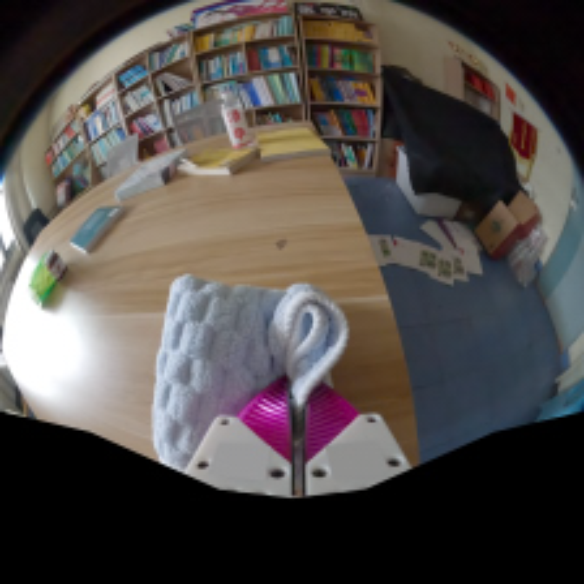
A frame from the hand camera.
### I'd like to know which is nearer the camera: the spot at pixel (381,183) or the spot at pixel (306,113).
The spot at pixel (306,113).

### Could you tell me how far apart the spot at pixel (421,136) and the spot at pixel (306,113) really are, in centimeters? Roughly is fine.
91 cm.

### Of the spot at pixel (238,280) and the spot at pixel (355,118), which lies nearer to the camera?
The spot at pixel (238,280).

